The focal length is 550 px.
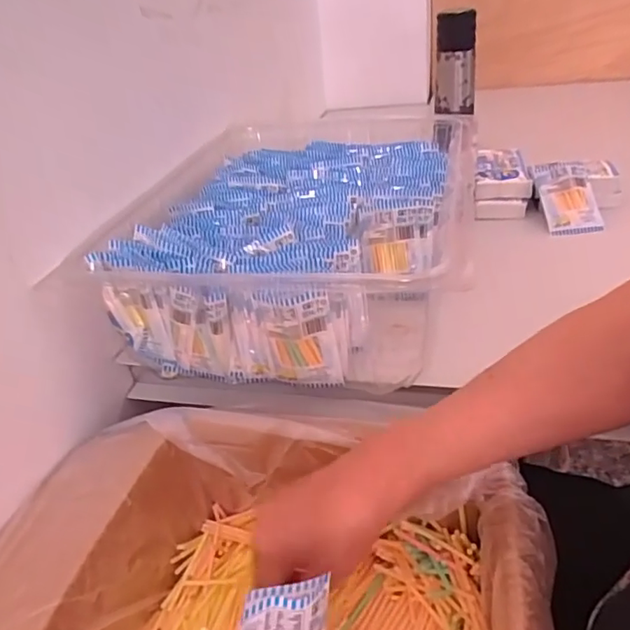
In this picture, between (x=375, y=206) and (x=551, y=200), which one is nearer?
(x=375, y=206)

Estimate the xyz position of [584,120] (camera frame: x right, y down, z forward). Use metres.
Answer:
(0.674, -0.487, 1.378)

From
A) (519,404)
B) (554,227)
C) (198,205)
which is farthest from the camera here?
(554,227)

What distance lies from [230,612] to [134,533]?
0.110m

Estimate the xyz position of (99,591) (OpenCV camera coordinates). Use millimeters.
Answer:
(-144, 185, 369)

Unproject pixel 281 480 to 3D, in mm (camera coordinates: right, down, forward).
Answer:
(-26, 130, 431)

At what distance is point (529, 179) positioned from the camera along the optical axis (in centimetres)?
73.6

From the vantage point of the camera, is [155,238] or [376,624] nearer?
[376,624]

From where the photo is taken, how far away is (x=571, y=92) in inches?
52.47

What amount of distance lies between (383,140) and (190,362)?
0.445 metres

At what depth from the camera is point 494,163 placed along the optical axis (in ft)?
2.678

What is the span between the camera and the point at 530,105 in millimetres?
1353

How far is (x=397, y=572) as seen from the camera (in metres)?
0.433

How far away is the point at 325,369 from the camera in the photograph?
0.476 meters

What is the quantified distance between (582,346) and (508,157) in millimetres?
574

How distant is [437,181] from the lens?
0.629 m

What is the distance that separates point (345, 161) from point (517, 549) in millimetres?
496

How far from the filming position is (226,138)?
0.771 meters

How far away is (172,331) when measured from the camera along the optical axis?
0.493 m

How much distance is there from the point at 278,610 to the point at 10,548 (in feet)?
0.777

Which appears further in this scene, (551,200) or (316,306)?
(551,200)

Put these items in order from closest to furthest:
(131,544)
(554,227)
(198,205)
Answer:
(131,544)
(198,205)
(554,227)

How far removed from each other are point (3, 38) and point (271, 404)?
654 mm
